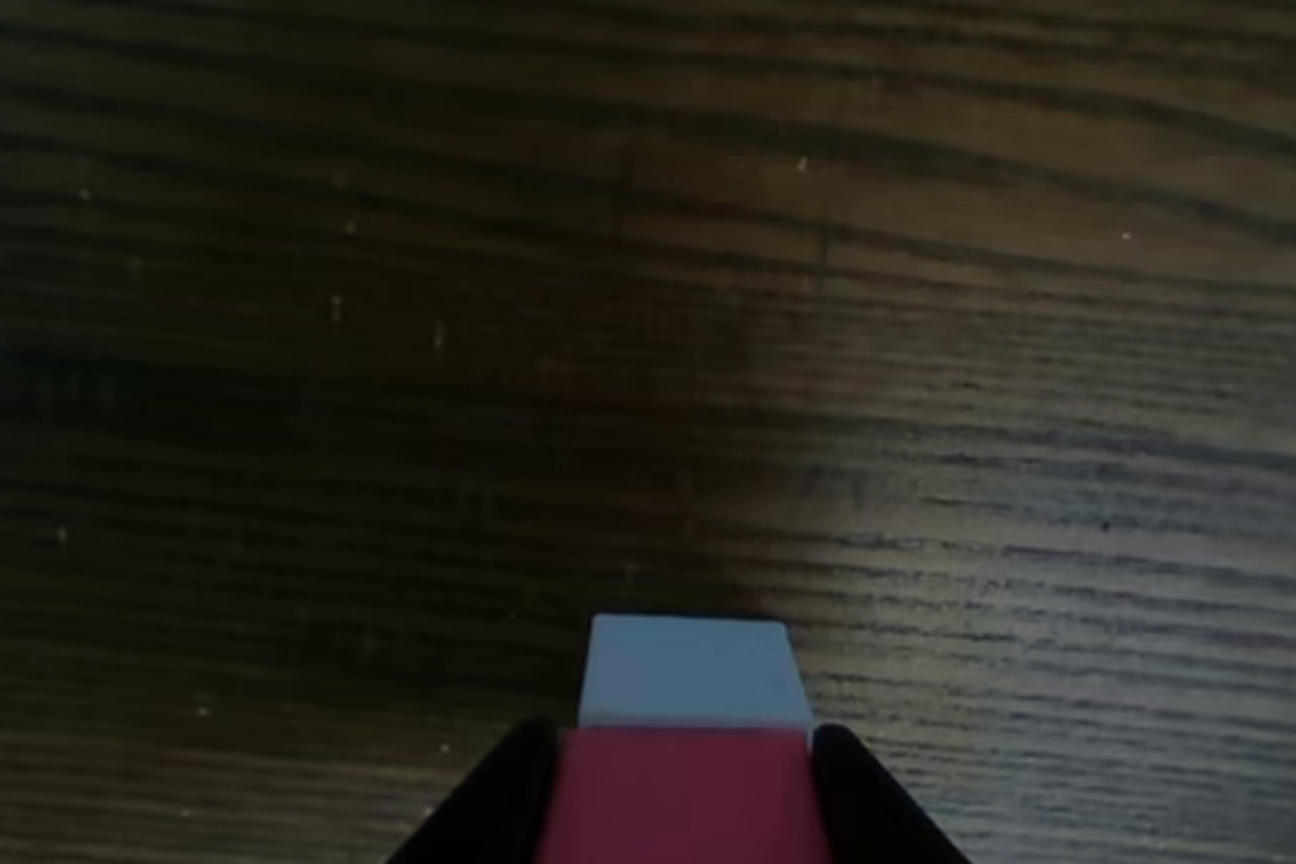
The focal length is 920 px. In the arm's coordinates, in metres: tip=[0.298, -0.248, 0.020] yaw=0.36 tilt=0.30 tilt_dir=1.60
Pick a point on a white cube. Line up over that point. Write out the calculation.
White cube: pixel (692, 672)
Spot straight below the gripper: (672, 780)
Gap right in the picture ~ 0.003 m
Gap up in the picture ~ 0.006 m
Picture right, in the arm's axes = (cos(yaw), sin(yaw)) = (cos(0.36), sin(0.36)) = (0.936, 0.352)
Picture up, in the arm's axes = (-sin(yaw), cos(yaw)) = (-0.352, 0.936)
Move = gap right * picture right + gap up * picture up = 0.003 * (0.936, 0.352) + 0.006 * (-0.352, 0.936) = (0.001, 0.007) m
Target = tip + move = (0.298, -0.248) + (0.001, 0.007) = (0.299, -0.241) m
Length of the move = sqrt(0.001**2 + 0.007**2) = 0.007 m
Lined up already (within 0.02 m)? 0.007 < 0.02, so yes
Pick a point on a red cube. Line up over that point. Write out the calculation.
Red cube: pixel (689, 842)
Spot straight below the gripper: (672, 780)
Gap right in the picture ~ 0.001 m
Gap up in the picture ~ 0.005 m (as if seen from straight overhead; perspective puts the point's pixel below the landing spot)
Picture right, in the arm's axes = (cos(yaw), sin(yaw)) = (cos(0.36), sin(0.36)) = (0.936, 0.352)
Picture up, in the arm's axes = (-sin(yaw), cos(yaw)) = (-0.352, 0.936)
Move = gap right * picture right + gap up * picture up = 0.001 * (0.936, 0.352) + 0.005 * (-0.352, 0.936) = (-0.001, 0.005) m
Target = tip + move = (0.298, -0.248) + (-0.001, 0.005) = (0.297, -0.243) m
Length of the move = sqrt((-0.001)**2 + 0.005**2) = 0.005 m
Lined up already (within 0.02 m)? 0.005 < 0.02, so yes
